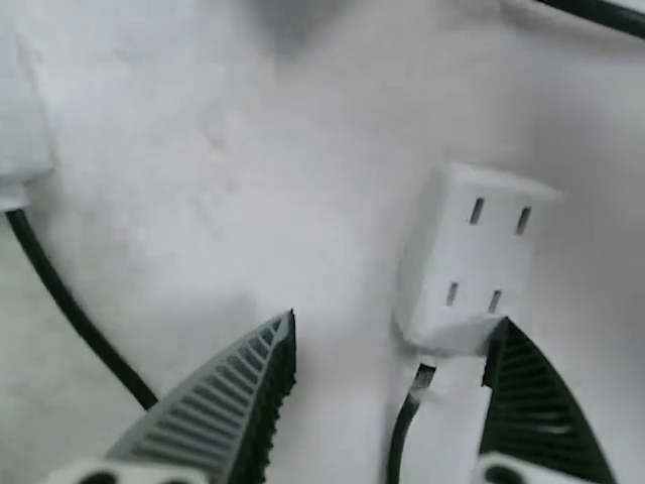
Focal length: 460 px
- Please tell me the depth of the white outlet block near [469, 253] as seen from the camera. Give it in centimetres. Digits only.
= 12.3
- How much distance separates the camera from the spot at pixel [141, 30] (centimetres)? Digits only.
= 11.7
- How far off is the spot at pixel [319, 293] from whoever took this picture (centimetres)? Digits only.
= 13.7
